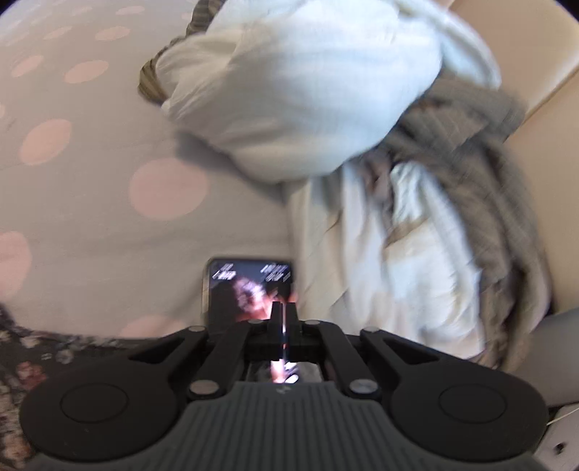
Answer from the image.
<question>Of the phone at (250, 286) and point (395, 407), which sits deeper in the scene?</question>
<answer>The phone at (250, 286), it's more distant.</answer>
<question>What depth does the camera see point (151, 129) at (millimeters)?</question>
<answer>252 mm.</answer>
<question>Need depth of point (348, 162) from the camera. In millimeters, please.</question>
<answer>About 219 mm from the camera.</answer>
